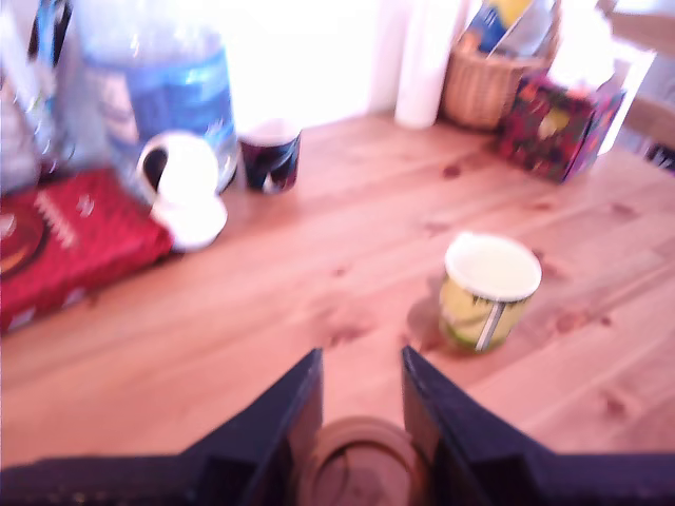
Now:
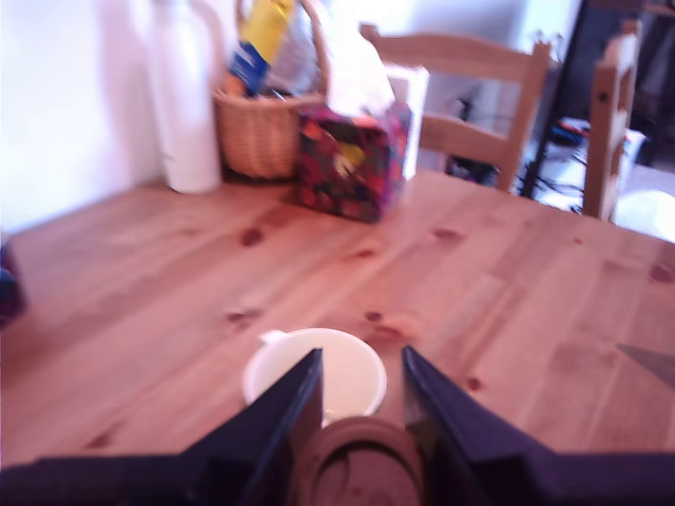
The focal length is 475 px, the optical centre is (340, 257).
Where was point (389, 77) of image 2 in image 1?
[616, 59]
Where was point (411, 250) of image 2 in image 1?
[586, 213]
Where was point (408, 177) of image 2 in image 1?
[602, 151]
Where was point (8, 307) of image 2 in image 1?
[288, 178]
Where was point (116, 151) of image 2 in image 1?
[364, 82]
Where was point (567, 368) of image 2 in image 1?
out of view
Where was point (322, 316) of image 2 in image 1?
hidden
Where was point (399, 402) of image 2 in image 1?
[541, 314]
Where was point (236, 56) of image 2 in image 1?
[478, 17]
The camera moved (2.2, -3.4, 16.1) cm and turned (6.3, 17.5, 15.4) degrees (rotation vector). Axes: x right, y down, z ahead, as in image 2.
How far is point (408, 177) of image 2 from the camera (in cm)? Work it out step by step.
Same point in image 1: (602, 151)
Lens distortion: small
With the camera's turn undone = (602, 151) rotated by (-6.3, -17.5, -15.4) degrees = (408, 173)
Disparity in y = 173 - 177 = -4 px, too small to triangulate
Depth by eye: about 70.2 cm
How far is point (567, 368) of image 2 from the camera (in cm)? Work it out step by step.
Same point in image 1: out of view, so can't triangulate
Depth by eye: about 39.9 cm
